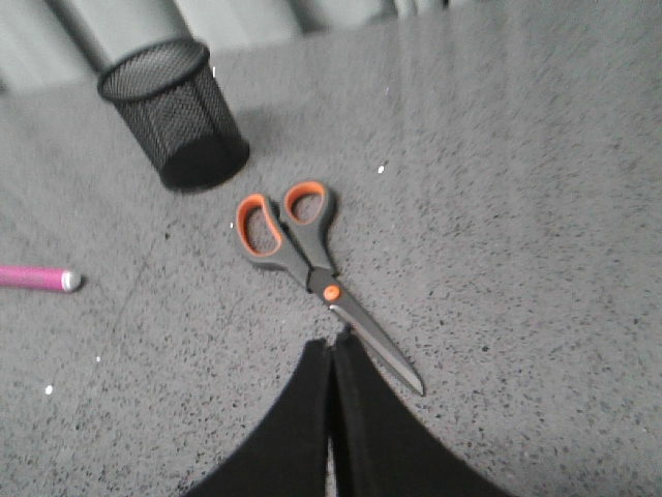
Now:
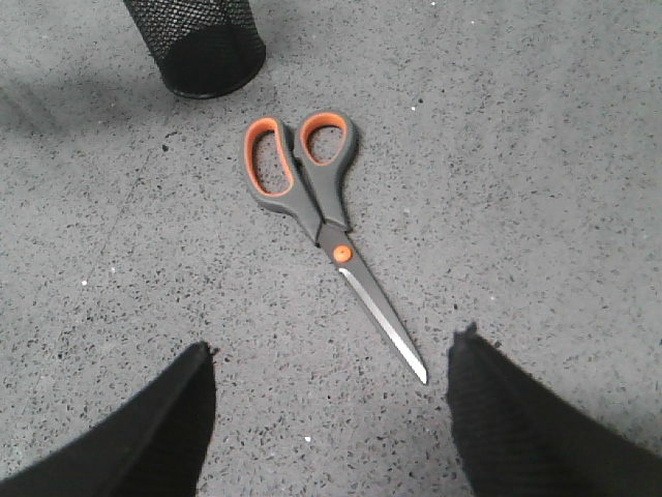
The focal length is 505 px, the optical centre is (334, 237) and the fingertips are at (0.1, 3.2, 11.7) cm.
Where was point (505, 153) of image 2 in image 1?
[465, 190]
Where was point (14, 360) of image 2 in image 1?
[35, 438]
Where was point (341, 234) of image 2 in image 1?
[329, 277]
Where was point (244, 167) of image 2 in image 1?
[238, 238]
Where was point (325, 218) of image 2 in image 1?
[313, 266]
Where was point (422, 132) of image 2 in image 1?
[391, 185]
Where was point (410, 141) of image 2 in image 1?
[381, 194]
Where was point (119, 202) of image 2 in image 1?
[128, 286]
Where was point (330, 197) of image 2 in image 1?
[315, 248]
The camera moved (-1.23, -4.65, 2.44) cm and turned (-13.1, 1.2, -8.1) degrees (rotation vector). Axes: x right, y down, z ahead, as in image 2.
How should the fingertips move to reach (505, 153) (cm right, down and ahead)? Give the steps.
Match in image 1: (465, 190)
Lens distortion: small
Corrected for the turn = (465, 190) rotated by (13.1, -1.2, 8.1) degrees = (473, 89)
Shift in y = 89 − 153 = -64 px
Pixels from centre = 89 − 237 = -148 px
Depth = (focal length × move down − pixels from centre × move ahead) ÷ shift = (505 × (-4.65) − (-148) × 2.44) ÷ (-64) = (-2348.25 − (-361.12)) ÷ (-64) = -1987.13 ÷ (-64) = 31.0 cm
Right of the camera = (x − centre x) × depth ÷ focal length = (505 − 334) × 31.0 ÷ 505 = 10.5 cm
Down from the camera = (y − centre y) × depth ÷ focal length = (153 − 237) × 31.0 ÷ 505 = -5.2 cm
From the fingertips = (right, down, depth) − fingertips = (10.5, -5.2, 31.0) − (0.1, 3.2, 11.7) = (10.4, -8.4, 19.3) cm
Between the fingers? no
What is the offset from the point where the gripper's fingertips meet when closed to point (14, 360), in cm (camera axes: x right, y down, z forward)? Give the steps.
Match in image 1: (35, 438)
Lens distortion: small
Corrected for the turn = (35, 438) rotated by (13.1, -1.2, 8.1) degrees = (20, 273)
Shift in y = 273 − 360 = -87 px
Pixels from centre = 273 − 237 = 36 px
Depth = (focal length × move down − pixels from centre × move ahead) ÷ shift = (505 × (-4.65) − 36 × 2.44) ÷ (-87) = (-2348.25 − 87.84) ÷ (-87) = -2436.09 ÷ (-87) = 28.0 cm
Right of the camera ≈ -17.5 cm
Down from the camera ≈ 6.7 cm
From the fingertips = (right, down, depth) − fingertips = (-17.5, 6.7, 28.0) − (0.1, 3.2, 11.7) = (-17.6, 3.5, 16.3) cm
Between the fingers? no
